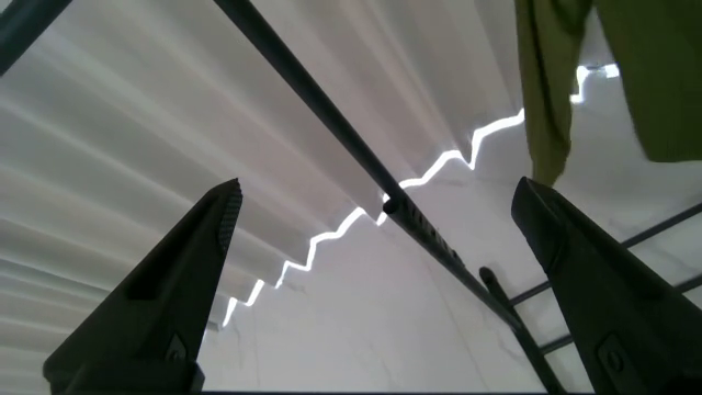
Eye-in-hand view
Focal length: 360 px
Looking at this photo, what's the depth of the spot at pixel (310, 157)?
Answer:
Looks like 46.9 in.
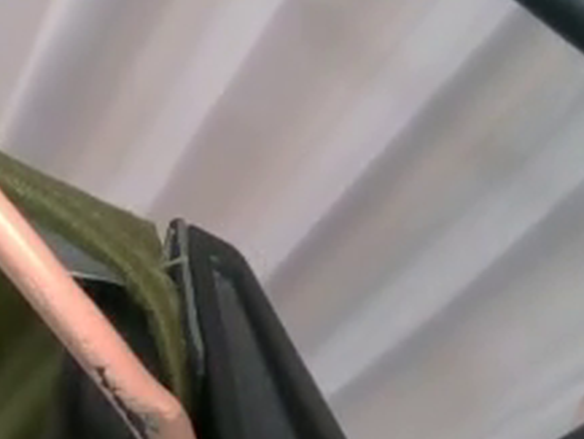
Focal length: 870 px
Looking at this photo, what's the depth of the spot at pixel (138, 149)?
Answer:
Looks like 49.1 in.
